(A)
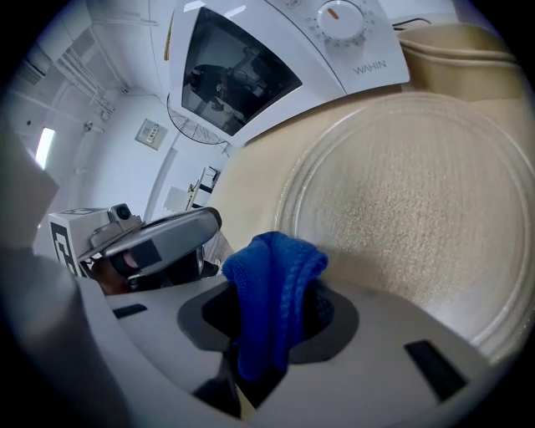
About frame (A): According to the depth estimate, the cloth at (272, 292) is 0.078 m from the camera.
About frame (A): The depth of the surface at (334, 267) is 0.088 m.
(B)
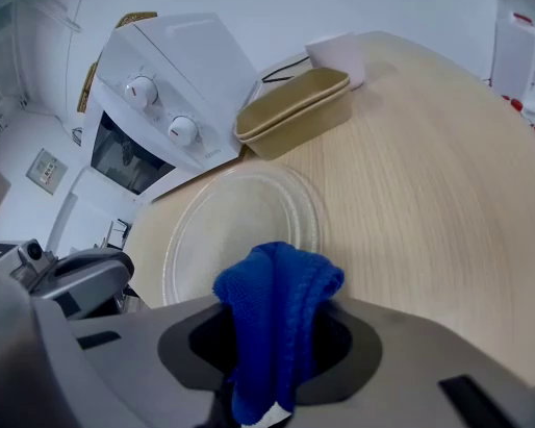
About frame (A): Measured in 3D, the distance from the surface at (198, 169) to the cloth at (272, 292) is 2.860 m.
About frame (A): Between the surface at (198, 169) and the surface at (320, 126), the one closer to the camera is the surface at (320, 126).
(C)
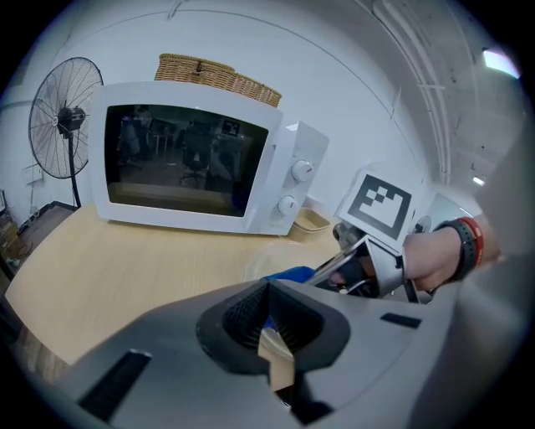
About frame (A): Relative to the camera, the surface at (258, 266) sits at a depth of 0.081 m.
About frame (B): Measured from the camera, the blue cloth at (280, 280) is 0.090 m away.
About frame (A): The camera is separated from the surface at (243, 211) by 0.233 m.
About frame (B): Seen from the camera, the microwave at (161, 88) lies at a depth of 0.140 m.
